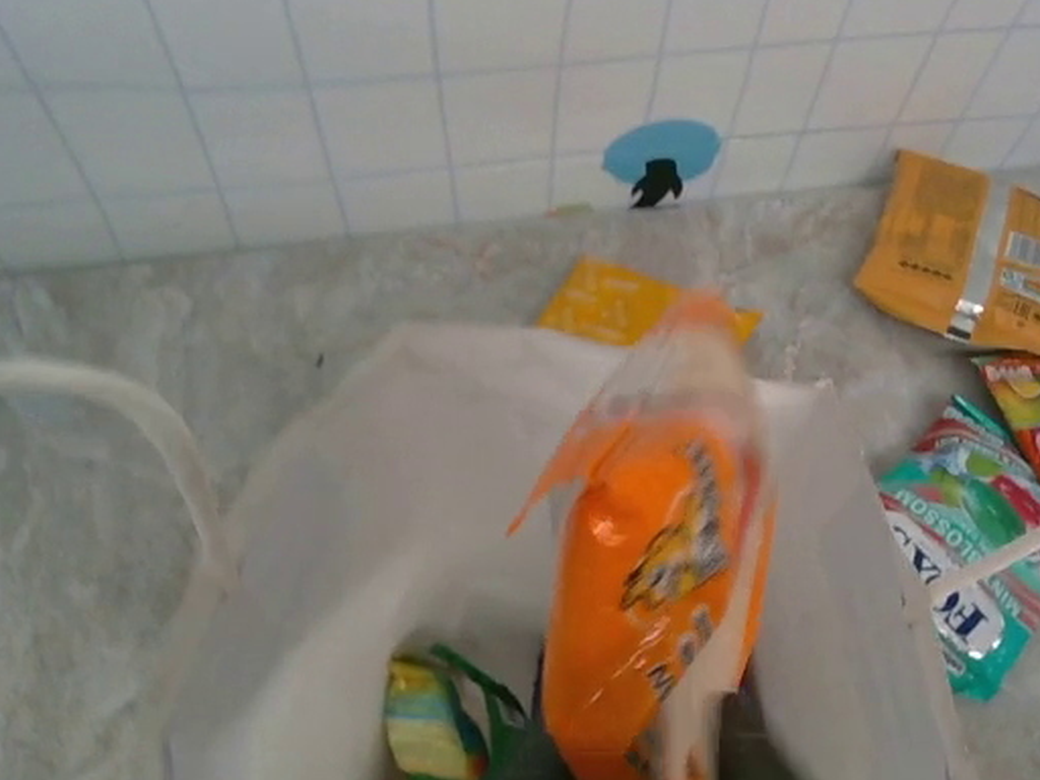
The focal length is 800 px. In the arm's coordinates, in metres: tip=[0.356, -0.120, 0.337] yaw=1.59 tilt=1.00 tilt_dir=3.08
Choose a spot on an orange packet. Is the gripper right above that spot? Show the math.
Orange packet: pixel (648, 561)
Where the gripper would land: (646, 737)
Offset right in the picture: about -0.004 m
Offset up in the picture: about 0.010 m
Picture right, in the arm's axes = (cos(yaw), sin(yaw)) = (cos(1.59), sin(1.59)) = (-0.019, 1.000)
Picture up, in the arm's axes = (-sin(yaw), cos(yaw)) = (-1.000, -0.019)
Move = offset right * picture right + offset up * picture up = -0.004 * (-0.019, 1.000) + 0.010 * (-1.000, -0.019) = (-0.010, -0.004) m
Target = tip + move = (0.356, -0.120) + (-0.010, -0.004) = (0.346, -0.124) m
Length of the move = sqrt((-0.010)^2 + (-0.004)^2) = 0.011 m
Lined up (within 0.02 m)? 0.011 < 0.02, so yes
